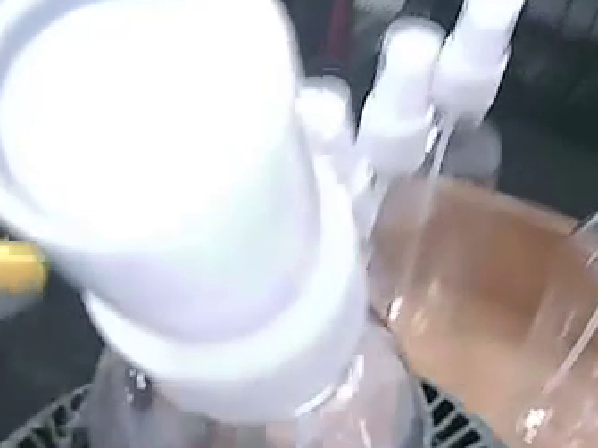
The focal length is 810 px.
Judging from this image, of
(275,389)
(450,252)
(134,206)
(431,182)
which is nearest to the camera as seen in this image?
(134,206)

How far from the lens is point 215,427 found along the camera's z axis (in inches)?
3.70

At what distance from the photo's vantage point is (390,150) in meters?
0.267

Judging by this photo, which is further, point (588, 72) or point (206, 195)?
point (588, 72)

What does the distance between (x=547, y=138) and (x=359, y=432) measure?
37.6 cm

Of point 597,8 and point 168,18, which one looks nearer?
point 168,18

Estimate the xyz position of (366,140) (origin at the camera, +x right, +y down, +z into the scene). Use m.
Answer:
(0.022, -0.027, 0.270)

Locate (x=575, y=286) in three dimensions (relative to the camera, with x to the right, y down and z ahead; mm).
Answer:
(96, 22, 292)

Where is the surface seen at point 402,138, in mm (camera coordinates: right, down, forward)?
(33, -27, 263)

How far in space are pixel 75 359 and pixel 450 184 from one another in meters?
0.159

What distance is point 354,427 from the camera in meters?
0.101

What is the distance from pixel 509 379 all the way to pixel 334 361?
24.6 centimetres

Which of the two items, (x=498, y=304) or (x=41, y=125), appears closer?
(x=41, y=125)

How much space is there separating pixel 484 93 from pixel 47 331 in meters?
0.192

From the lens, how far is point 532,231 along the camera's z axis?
1.078ft

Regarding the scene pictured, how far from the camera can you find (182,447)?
9.7cm

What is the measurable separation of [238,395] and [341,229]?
2.0 centimetres

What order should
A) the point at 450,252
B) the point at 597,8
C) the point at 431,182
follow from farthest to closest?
1. the point at 597,8
2. the point at 450,252
3. the point at 431,182

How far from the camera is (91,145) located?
5.9 centimetres

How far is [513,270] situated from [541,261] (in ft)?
0.042

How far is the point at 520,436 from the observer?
29.9 centimetres

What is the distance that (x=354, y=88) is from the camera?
0.478 meters

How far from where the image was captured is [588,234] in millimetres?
280
